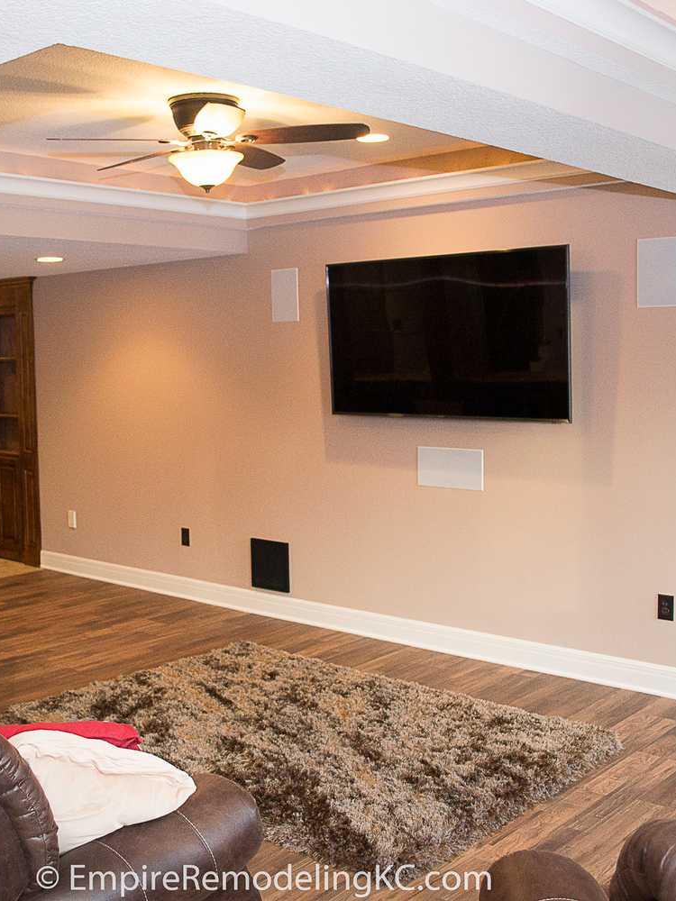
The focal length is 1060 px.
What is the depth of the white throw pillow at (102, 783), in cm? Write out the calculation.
Edge pixels: (56, 835), (196, 783)
Real size ≈ 31.2 cm
Apparent size = √((196 - 56)² + (835 - 783)²) = 149 px
Distance from the camera = focal length · real size / apparent size = 1060 · 31.2 / 149 = 222.0 cm
